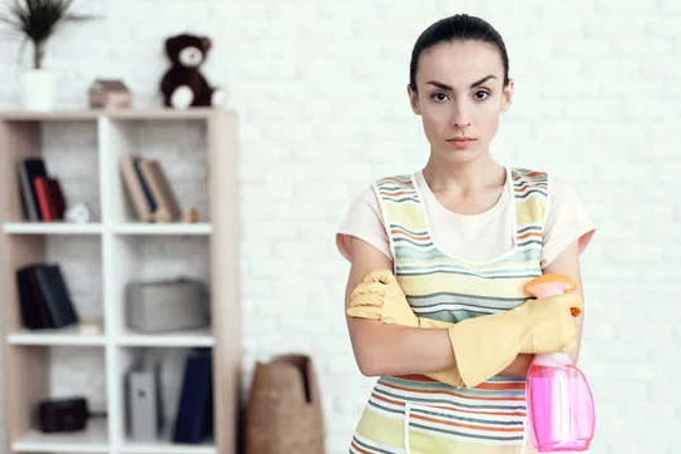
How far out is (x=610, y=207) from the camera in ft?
9.93

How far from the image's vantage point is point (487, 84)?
136 cm

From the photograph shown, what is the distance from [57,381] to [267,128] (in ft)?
4.18

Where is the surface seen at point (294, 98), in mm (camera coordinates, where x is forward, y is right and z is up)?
(3129, -167, 464)

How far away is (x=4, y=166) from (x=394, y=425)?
6.90 ft

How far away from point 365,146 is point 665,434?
1479 mm

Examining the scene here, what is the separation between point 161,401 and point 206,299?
429 millimetres

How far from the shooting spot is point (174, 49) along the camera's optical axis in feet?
10.1

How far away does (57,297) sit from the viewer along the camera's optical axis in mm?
3126

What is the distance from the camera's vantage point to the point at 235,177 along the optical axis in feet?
10.3

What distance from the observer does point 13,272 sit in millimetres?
3043

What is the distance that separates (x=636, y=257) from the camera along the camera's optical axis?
3.02 m

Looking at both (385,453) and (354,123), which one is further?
(354,123)

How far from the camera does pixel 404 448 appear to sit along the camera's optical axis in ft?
4.48

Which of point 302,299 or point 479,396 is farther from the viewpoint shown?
point 302,299

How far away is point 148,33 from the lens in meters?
3.18

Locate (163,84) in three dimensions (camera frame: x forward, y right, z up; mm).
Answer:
(3114, -634, 511)

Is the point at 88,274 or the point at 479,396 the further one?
the point at 88,274

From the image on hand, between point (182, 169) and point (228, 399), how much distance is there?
2.81 ft

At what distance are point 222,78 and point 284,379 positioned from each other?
43.5 inches

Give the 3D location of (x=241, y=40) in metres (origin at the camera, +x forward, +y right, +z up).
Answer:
(3.13, -0.36, 0.67)
